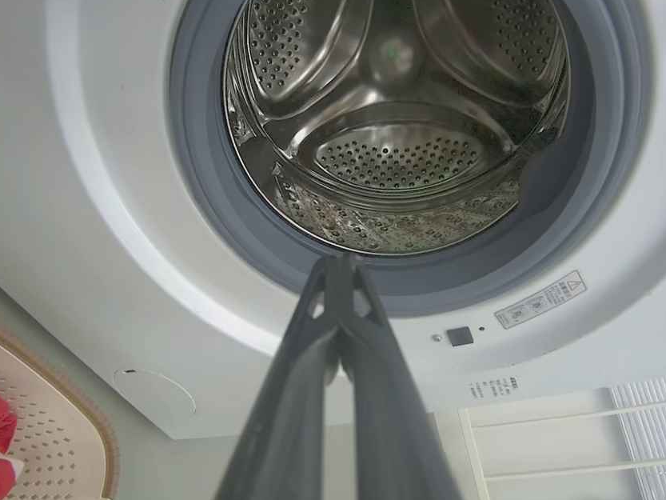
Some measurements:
Is the surface at 90,54 nearer to the camera than the drum @ 397,149, or the other way round? -> surface at 90,54
What is the distance between the camera and the surface at 420,22? (Unit: mm) -> 565
The surface at 644,78 or the surface at 109,58: which one is farther away from the camera? -> surface at 109,58
Which is further into the scene, the surface at 184,497 or the surface at 576,112? -> surface at 184,497
What is the direct line distance between the surface at 644,78 and the surface at 184,497? (Unit: mm) -> 756
From this vantage point, how far off is the surface at 524,44? (Unit: mm) -> 556
